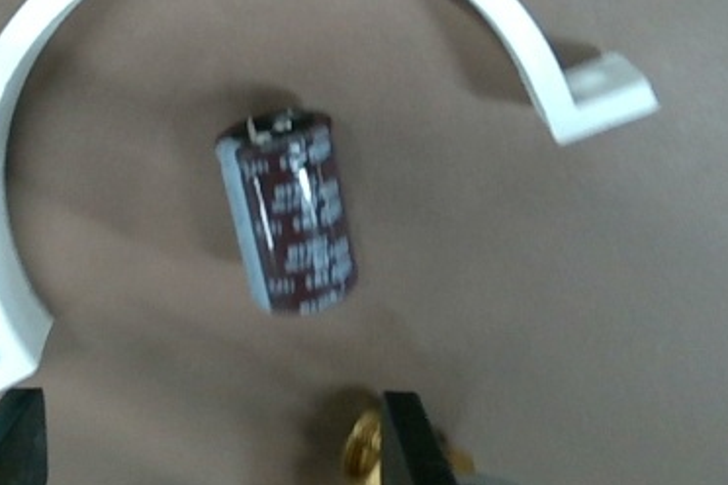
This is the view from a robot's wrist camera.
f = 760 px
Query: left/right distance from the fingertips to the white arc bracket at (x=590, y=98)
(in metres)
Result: 0.092 metres right
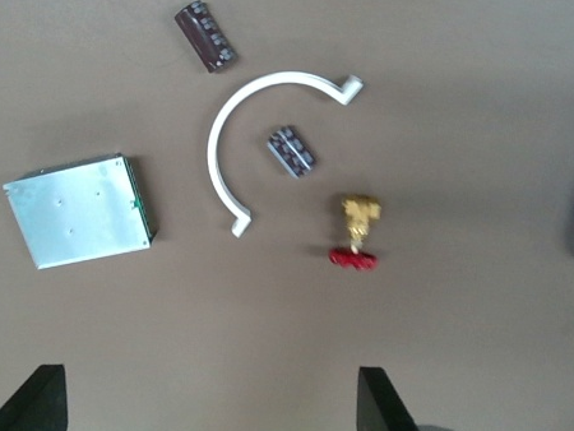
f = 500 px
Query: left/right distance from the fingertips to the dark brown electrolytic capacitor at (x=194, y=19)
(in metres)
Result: 0.034 metres left
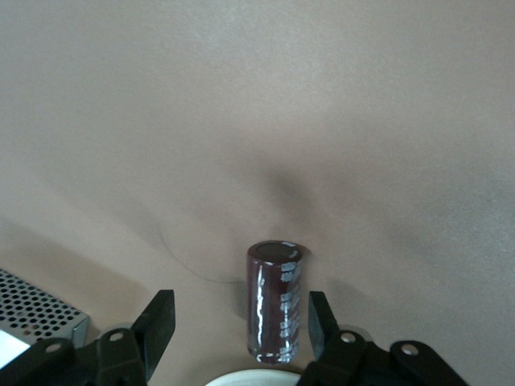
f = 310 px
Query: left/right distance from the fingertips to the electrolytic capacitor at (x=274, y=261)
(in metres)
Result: 0.018 metres right
